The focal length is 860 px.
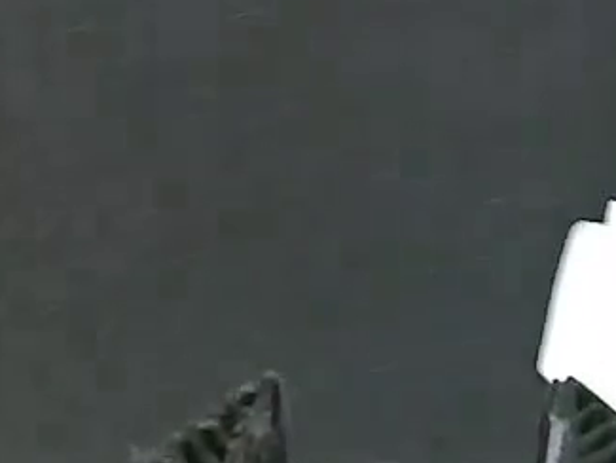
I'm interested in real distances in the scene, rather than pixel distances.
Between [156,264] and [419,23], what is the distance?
0.350 ft

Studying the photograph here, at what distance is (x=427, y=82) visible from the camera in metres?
0.258

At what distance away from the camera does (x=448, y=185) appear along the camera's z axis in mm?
259

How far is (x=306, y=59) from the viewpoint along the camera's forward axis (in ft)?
0.849

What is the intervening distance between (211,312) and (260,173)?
45mm

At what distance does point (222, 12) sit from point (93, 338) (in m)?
0.105

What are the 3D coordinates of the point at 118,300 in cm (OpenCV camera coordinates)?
(-5.8, 2.1, 26.5)

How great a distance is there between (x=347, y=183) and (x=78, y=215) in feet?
0.267

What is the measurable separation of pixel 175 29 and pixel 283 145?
4.6cm

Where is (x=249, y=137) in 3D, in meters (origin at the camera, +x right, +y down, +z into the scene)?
(-0.017, -0.028, 0.261)

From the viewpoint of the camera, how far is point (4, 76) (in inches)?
10.33

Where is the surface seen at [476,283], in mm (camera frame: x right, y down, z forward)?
(52, 16, 260)

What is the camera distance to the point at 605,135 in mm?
256

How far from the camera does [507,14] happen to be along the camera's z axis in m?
0.256

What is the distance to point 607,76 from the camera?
0.256 meters

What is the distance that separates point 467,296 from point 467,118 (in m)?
0.054

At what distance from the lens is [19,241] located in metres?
0.265

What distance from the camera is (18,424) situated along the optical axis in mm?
268
